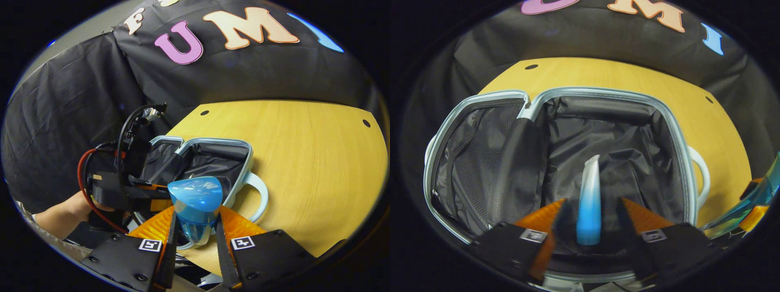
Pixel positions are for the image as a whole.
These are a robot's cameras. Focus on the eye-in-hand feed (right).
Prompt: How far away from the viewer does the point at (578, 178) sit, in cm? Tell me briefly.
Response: The point at (578, 178) is at a depth of 18.6 centimeters.

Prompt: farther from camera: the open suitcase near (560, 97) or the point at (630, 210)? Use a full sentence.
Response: For the open suitcase near (560, 97) versus the point at (630, 210), the deeper object is the open suitcase near (560, 97).

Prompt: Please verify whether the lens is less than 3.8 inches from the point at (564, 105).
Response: Nope.

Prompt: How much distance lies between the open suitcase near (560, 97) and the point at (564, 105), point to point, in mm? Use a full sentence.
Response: The estimated distance from the point at (564, 105) to the open suitcase near (560, 97) is 19 millimeters.

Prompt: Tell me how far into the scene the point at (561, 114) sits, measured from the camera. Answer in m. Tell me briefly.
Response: The point at (561, 114) is at a depth of 0.229 meters.

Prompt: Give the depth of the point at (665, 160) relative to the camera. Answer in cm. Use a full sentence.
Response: The point at (665, 160) appears at a camera distance of 17.6 centimeters.

